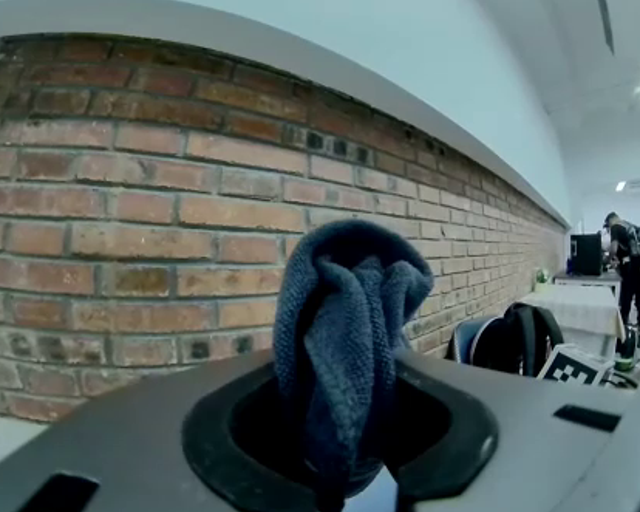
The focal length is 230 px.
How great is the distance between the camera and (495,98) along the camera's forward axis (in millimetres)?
672

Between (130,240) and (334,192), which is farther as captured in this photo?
(334,192)

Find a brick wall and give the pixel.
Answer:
(138, 195)

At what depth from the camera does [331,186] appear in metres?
0.49

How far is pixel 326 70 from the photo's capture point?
36.6 cm

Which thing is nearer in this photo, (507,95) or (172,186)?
(172,186)

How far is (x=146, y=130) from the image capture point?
1.020 ft

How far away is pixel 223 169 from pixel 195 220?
10.3 cm

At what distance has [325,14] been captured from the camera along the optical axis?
0.29m

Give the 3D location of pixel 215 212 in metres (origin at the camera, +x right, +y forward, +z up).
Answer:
(-0.181, 0.380, 0.073)

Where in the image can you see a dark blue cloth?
(350, 325)

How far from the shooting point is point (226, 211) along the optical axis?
389mm

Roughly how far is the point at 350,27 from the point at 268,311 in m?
0.57

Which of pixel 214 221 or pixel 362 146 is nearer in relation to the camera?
pixel 214 221

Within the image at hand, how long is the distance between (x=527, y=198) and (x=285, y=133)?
1803 millimetres

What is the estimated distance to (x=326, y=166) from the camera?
0.48 meters

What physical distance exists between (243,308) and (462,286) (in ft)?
2.50

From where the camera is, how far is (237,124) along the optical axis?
387mm

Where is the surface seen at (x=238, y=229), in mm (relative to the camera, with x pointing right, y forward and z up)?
(-145, 401, 45)
